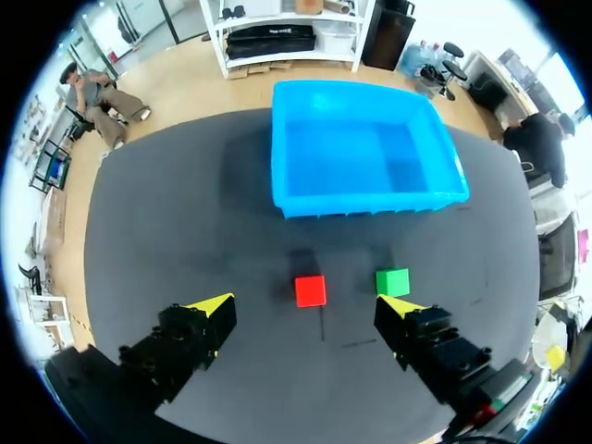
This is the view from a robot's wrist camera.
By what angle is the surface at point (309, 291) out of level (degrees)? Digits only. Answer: 1
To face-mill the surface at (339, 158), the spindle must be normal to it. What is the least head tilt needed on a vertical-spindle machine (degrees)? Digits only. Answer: 2
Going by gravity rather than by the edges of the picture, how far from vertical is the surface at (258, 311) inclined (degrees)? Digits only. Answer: 90
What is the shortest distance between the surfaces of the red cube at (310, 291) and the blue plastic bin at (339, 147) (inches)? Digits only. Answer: 2.4
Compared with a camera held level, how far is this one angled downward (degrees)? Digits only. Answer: 76
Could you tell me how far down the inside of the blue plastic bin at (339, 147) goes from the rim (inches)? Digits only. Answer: 2.7
